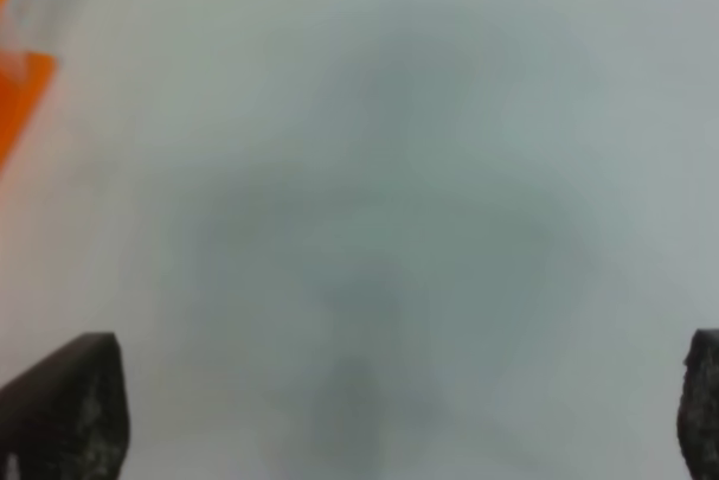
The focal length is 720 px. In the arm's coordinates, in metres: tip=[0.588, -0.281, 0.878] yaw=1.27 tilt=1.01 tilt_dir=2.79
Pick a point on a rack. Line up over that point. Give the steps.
Rack: at (18, 89)
Going straight down, the gripper lands: below the picture
Error right in the picture ≈ -0.135 m
Error up in the picture ≈ 0.163 m
Picture right, in the arm's axes = (cos(yaw), sin(yaw)) = (cos(1.27), sin(1.27)) = (0.296, 0.955)
Picture up, in the arm's axes = (-sin(yaw), cos(yaw)) = (-0.955, 0.296)
Move = error right * picture right + error up * picture up = -0.135 * (0.296, 0.955) + 0.163 * (-0.955, 0.296) = (-0.196, -0.081) m
Goal = tip + move = (0.588, -0.281) + (-0.196, -0.081) = (0.392, -0.362) m
Distance to move = sqrt((-0.196)^2 + (-0.081)^2) = 0.212 m
Lined up to begin with (within 0.02 m)? 0.212 >= 0.02, so no
